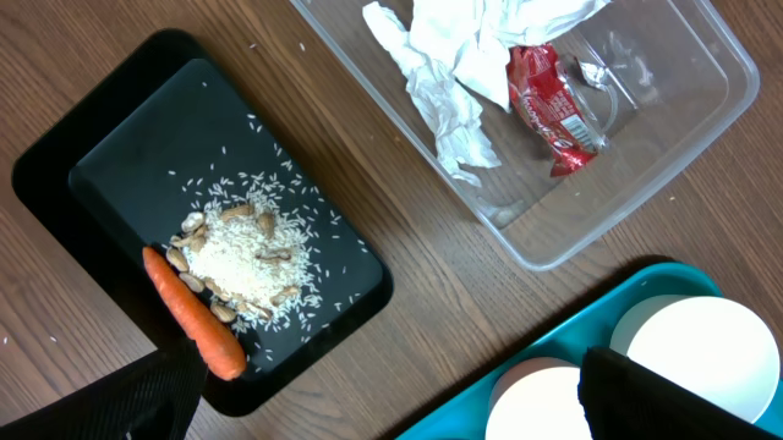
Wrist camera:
Suppose the left side of the image were blacked out. Would the carrot at column 222, row 352 be hidden? -> yes
The red wrapper at column 542, row 99 is not as close as the carrot at column 222, row 352 to which side edge of the photo, left or right? -> left
If the gripper ignored the item closer to the image's top edge, which of the red wrapper at column 542, row 99 or the carrot at column 222, row 352 would it pick? -> the carrot
Compared with the red wrapper at column 542, row 99, does the carrot at column 222, row 352 have more room between it and the photo's top edge? -> yes
